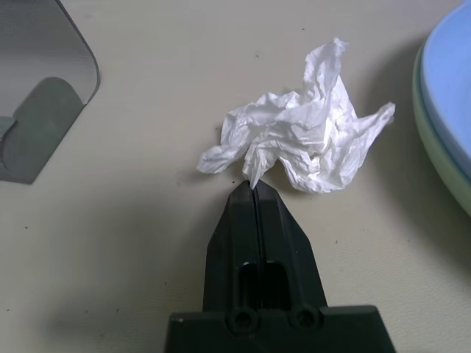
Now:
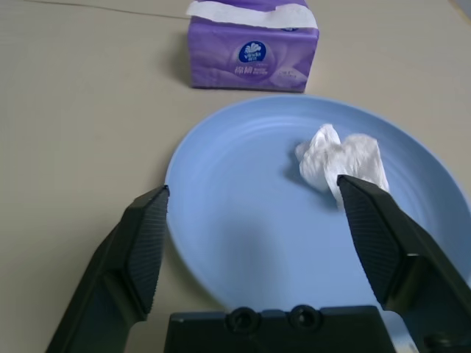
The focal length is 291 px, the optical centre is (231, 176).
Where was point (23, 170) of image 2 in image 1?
[189, 95]
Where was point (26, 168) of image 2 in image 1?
[192, 92]
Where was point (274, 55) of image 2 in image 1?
out of view
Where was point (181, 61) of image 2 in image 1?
out of view
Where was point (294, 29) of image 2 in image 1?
out of view
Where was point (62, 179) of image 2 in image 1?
[239, 106]
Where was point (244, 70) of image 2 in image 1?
out of view
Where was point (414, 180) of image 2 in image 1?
out of view
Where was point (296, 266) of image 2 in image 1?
out of view
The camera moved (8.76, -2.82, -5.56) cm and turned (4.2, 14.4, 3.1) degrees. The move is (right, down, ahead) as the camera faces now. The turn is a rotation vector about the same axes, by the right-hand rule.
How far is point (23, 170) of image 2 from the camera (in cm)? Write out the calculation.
Same point in image 1: (189, 95)
Lens distortion: small
Corrected for the turn = (189, 95) rotated by (-4.2, -14.4, -3.1) degrees = (107, 117)
Parallax in x = 107 - 23 = 84 px
Pixels from centre = 107 - 231 = -124 px
Depth = (focal length × move right - pixels from centre × move ahead) / parallax = (291 × 8.76 - (-124) × (-5.56)) / 84 = (2549.16 - 689.44) / 84 = 1859.72 / 84 = 22.1 cm
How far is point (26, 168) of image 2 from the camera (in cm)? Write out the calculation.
Same point in image 1: (192, 92)
Lens distortion: small
Corrected for the turn = (192, 92) rotated by (-4.2, -14.4, -3.1) degrees = (110, 114)
Parallax in x = 110 - 26 = 84 px
Pixels from centre = 110 - 231 = -121 px
Depth = (focal length × move right - pixels from centre × move ahead) / parallax = (291 × 8.76 - (-121) × (-5.56)) / 84 = (2549.16 - 672.76) / 84 = 1876.4 / 84 = 22.3 cm
